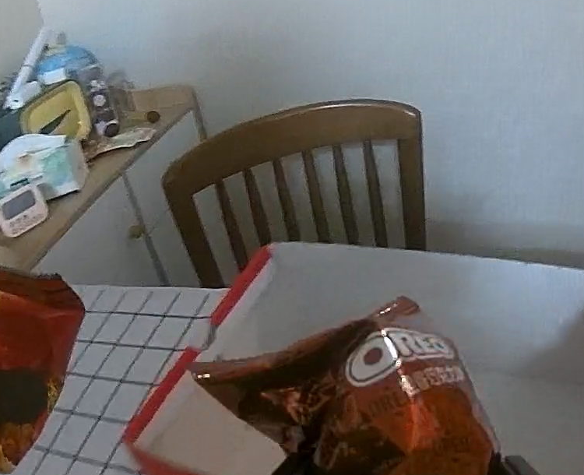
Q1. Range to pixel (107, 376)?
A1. 0.550 m

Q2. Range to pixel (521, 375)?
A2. 0.428 m

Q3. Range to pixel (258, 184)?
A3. 1.040 m

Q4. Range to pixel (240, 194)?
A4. 1.037 m

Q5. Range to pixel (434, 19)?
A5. 0.992 m

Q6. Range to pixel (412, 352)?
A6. 0.122 m

